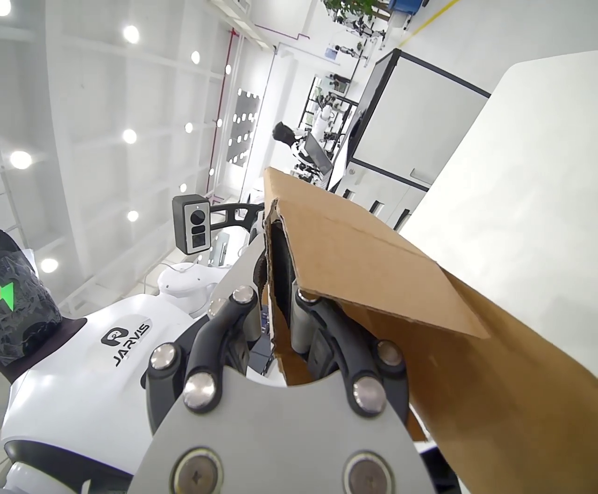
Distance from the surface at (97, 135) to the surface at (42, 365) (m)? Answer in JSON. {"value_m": 4.71}
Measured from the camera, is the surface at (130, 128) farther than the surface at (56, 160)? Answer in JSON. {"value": true}
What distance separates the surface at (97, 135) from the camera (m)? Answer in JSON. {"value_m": 3.57}
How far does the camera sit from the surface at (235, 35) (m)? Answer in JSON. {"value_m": 5.62}
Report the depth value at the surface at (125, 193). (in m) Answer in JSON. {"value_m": 4.36}
